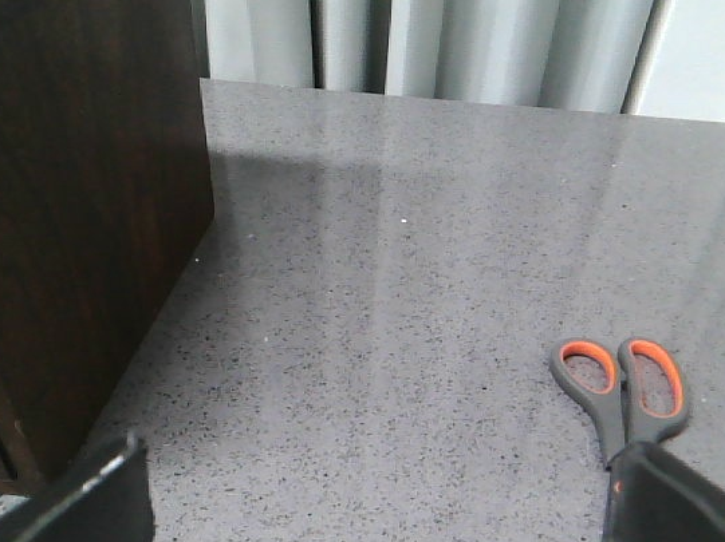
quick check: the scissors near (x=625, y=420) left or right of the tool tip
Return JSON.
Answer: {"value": "right"}
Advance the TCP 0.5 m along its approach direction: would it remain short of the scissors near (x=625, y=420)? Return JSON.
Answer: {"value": false}
